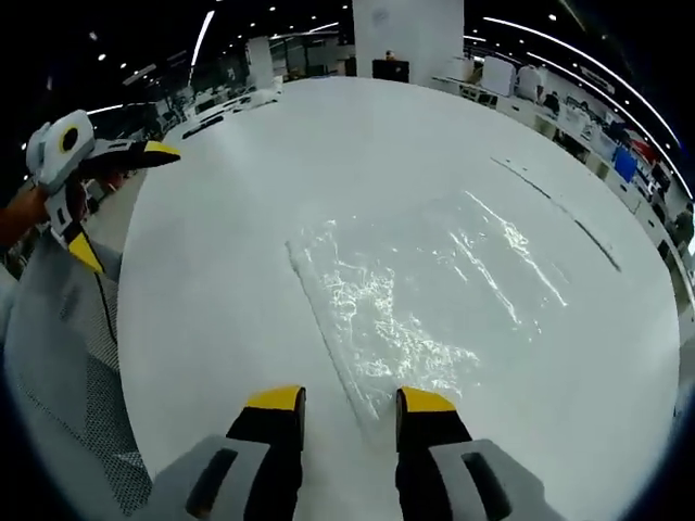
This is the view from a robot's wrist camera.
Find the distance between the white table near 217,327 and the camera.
15.2 cm
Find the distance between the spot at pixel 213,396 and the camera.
12.2 cm
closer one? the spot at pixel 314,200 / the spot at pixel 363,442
The spot at pixel 363,442
